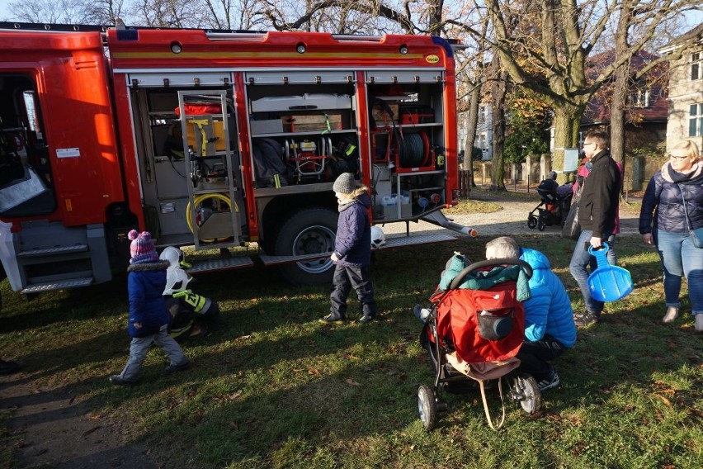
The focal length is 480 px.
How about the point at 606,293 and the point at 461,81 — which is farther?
the point at 461,81

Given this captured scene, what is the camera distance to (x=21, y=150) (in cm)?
603

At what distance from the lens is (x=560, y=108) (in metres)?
12.6

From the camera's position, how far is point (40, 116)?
18.0 ft

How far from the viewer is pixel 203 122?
5664mm

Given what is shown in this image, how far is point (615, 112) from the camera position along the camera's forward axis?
1530 cm

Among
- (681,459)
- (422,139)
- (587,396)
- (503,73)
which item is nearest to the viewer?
(681,459)

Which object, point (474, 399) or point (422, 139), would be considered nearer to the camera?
point (474, 399)

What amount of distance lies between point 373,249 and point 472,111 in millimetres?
16917

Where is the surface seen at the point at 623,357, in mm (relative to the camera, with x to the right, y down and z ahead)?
(2424, 1092, 4320)

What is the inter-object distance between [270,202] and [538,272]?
12.9 feet

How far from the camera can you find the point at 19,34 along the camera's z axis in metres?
5.24

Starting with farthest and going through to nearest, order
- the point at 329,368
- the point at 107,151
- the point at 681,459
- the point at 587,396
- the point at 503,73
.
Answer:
1. the point at 503,73
2. the point at 107,151
3. the point at 329,368
4. the point at 587,396
5. the point at 681,459

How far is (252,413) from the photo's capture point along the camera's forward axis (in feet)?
12.1

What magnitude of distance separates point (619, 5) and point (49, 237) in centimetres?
1196

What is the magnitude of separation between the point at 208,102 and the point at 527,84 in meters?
9.49

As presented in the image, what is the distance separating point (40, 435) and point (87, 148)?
126 inches

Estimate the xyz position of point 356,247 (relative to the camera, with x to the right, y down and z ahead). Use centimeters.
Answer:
(6, 13, 510)

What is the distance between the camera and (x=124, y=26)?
5.65m

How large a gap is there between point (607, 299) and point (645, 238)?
0.97 m

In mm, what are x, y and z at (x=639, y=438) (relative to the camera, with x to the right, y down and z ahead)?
(1890, 1342, 3186)

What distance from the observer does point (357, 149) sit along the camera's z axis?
668 cm
